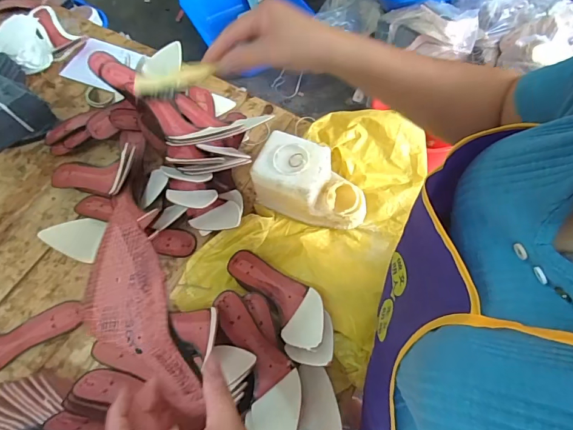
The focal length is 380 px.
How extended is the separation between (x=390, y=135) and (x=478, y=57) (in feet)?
3.652

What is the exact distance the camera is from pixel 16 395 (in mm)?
587

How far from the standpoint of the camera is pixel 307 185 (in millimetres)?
637

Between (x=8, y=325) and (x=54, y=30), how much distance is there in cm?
69.1

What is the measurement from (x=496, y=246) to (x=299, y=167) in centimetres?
43.5

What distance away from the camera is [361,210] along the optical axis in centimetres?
72.3

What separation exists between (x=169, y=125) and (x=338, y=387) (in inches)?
20.14

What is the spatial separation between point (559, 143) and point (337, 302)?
0.457 meters

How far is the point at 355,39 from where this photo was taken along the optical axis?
0.369 m

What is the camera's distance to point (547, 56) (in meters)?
1.447

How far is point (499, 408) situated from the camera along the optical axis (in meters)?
0.190

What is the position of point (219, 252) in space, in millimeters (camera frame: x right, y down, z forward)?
(-117, 65, 709)

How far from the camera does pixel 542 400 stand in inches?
7.02

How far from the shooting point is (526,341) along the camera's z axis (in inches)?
7.80

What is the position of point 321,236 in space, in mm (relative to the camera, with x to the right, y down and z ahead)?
(66, 37, 711)

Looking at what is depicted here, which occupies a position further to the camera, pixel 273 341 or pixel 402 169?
pixel 402 169

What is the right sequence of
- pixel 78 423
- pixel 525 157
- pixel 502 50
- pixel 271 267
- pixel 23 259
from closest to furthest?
pixel 525 157, pixel 78 423, pixel 271 267, pixel 23 259, pixel 502 50

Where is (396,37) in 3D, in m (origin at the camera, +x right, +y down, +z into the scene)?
(0.466, -0.748, 1.540)

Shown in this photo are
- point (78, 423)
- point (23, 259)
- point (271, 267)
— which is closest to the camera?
point (78, 423)

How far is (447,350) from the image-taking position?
0.234 m

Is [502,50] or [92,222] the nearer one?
[92,222]

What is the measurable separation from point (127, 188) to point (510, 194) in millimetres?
646

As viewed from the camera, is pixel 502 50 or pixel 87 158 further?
pixel 502 50
